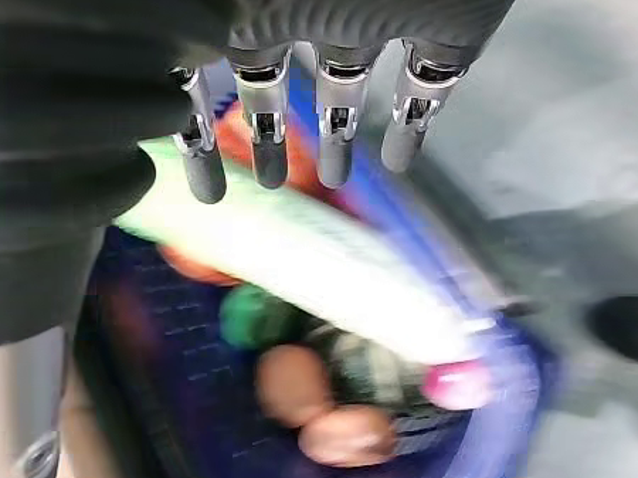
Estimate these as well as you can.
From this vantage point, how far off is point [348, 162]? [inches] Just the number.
7.1
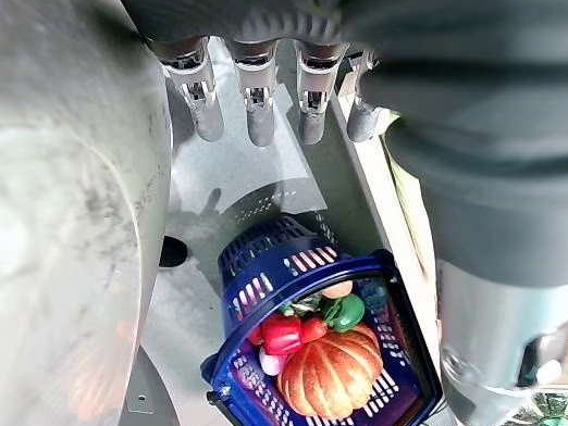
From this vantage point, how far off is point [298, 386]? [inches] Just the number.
24.8
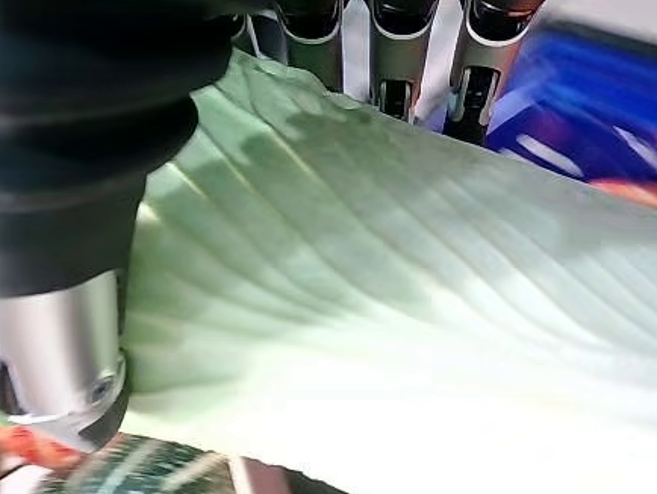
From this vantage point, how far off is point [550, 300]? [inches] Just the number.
3.8
